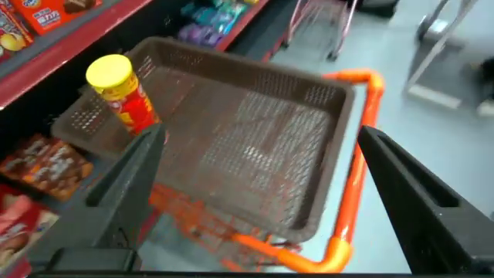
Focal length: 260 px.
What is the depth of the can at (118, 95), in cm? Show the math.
Physical size ≈ 6.0 cm
Opposite edges: (107, 102), (140, 85)
Apparent size = √((140 - 107)² + (102 - 85)²) = 37 px
Depth = focal length × physical size / apparent size = 260 × 6.0 / 37 = 42.2 cm
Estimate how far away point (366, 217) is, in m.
1.14
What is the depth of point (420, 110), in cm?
150.5
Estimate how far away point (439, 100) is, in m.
1.52
